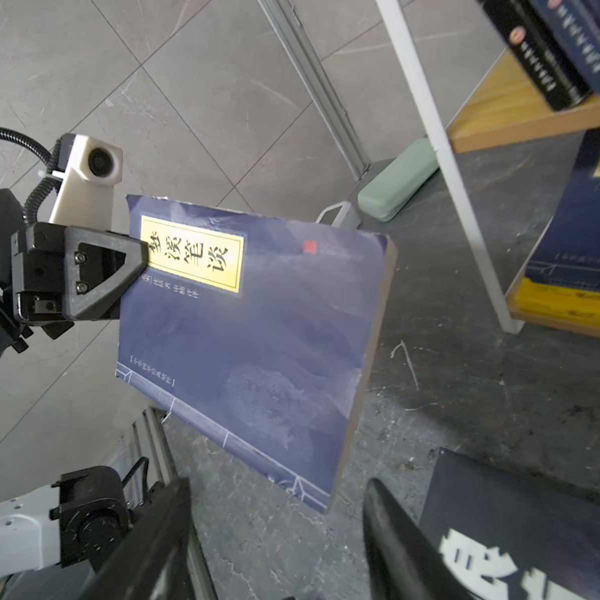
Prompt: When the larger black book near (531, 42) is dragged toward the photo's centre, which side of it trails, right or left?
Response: right

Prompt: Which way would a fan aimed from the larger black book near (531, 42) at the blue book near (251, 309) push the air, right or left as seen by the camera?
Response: left

